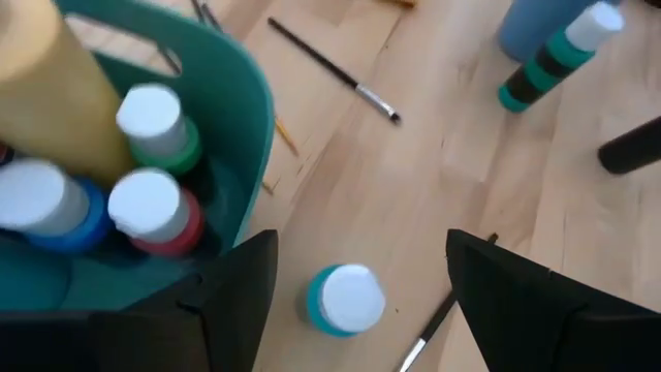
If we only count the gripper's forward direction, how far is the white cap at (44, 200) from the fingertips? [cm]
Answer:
2.2 centimetres
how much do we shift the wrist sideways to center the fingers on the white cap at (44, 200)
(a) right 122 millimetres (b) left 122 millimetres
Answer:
(b)
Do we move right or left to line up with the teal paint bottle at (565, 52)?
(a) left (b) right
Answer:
(b)
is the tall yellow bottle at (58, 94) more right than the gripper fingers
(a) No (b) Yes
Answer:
(a)
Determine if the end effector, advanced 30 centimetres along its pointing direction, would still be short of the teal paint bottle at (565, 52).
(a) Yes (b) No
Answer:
(b)
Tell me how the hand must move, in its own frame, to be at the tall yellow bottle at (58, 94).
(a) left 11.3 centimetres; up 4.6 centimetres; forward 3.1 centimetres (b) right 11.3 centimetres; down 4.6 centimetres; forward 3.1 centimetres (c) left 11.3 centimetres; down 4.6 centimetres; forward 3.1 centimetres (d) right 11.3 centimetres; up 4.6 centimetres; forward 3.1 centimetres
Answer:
(a)
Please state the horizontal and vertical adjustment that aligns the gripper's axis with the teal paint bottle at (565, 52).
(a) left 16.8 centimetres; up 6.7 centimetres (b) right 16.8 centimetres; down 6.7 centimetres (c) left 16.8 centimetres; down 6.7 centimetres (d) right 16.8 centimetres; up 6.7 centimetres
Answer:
(d)
